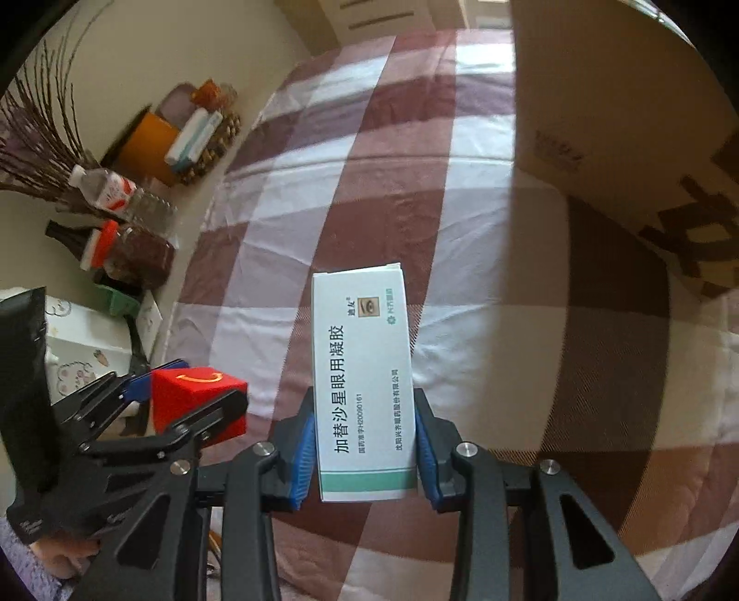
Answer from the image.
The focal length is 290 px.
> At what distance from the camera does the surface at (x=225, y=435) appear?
0.151 m.
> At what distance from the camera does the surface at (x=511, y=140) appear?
0.201 m.
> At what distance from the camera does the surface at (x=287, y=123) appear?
0.327 m.
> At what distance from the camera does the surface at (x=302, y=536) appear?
0.200 m.
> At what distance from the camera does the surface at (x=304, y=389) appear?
0.229 m.
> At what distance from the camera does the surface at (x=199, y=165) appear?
0.378 m.
